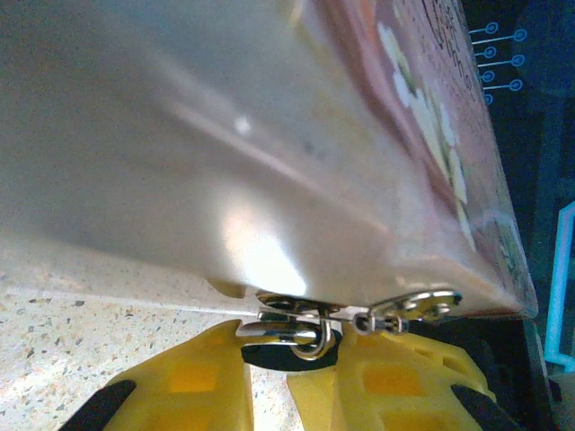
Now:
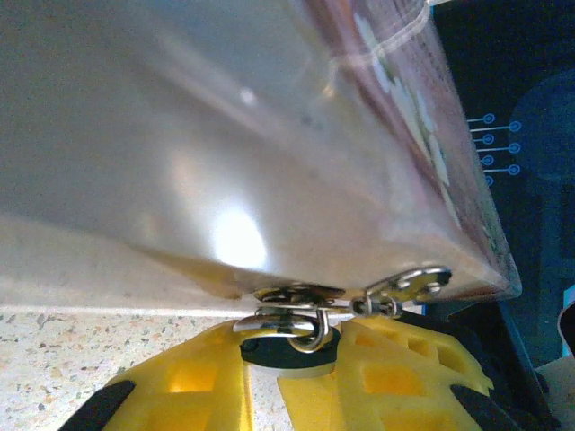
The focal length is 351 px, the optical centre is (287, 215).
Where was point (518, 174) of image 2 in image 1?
[520, 90]
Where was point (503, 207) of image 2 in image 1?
[502, 127]
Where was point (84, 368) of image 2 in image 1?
[34, 298]
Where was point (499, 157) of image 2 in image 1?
[500, 72]
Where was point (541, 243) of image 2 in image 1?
[539, 163]
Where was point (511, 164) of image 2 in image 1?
[513, 79]
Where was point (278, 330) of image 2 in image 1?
moved
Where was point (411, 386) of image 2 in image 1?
on the gripper
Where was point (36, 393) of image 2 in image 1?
out of view
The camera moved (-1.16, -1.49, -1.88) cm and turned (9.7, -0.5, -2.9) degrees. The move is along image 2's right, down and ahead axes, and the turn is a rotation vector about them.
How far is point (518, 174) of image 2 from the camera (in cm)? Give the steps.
Match in image 1: (520, 90)
Lens distortion: small
Without the rotation = (520, 90) rotated by (-9.7, 0.5, 2.9) degrees = (519, 165)
Parallax in y = 165 - 174 = -9 px, too small to triangulate
Depth by eye ~ 58.2 cm
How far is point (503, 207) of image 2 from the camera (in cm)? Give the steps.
Match in image 1: (502, 127)
Lens distortion: small
Without the rotation = (502, 127) rotated by (-9.7, 0.5, 2.9) degrees = (503, 199)
Parallax in y = 199 - 207 = -8 px, too small to triangulate
Depth by eye ~ 59.2 cm
